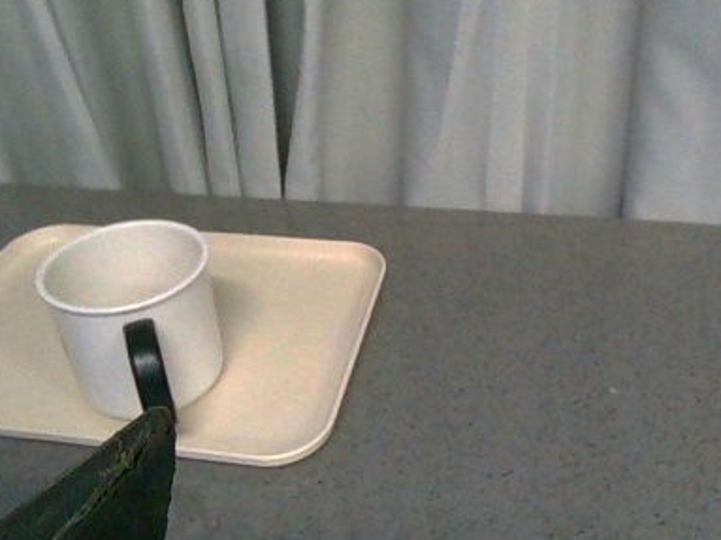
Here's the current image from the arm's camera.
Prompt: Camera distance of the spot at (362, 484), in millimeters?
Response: Estimated at 405 mm.

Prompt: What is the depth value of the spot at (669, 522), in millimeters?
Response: 368 mm or so.

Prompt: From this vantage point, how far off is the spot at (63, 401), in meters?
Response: 0.478 m from the camera.

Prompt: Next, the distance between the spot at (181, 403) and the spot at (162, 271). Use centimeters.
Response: Best guess: 8.5 cm.

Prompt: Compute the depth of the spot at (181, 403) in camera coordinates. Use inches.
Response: 18.0 in or so.

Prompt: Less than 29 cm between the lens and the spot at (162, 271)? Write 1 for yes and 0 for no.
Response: 0

